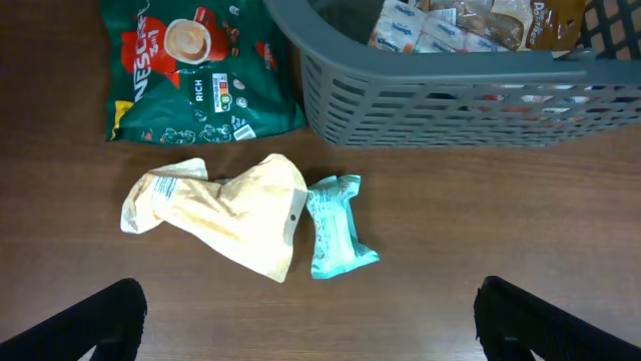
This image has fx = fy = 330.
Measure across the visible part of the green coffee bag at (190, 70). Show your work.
True size: about 22.7 cm
Endpoints: (111, 73), (288, 68)
Size in pixels = sqrt((288 - 111)^2 + (73 - 68)^2) = 177 px
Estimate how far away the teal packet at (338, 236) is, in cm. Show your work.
True size: about 11.5 cm
Endpoints: (325, 178), (346, 272)
Size in pixels = sqrt((346 - 325)^2 + (272 - 178)^2) = 96 px
Distance = focal length * true size / size in pixels = 330 * 11.5 / 96 = 39.5 cm
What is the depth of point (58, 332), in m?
0.064
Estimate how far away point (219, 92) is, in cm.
36.6
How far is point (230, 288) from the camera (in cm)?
39.4
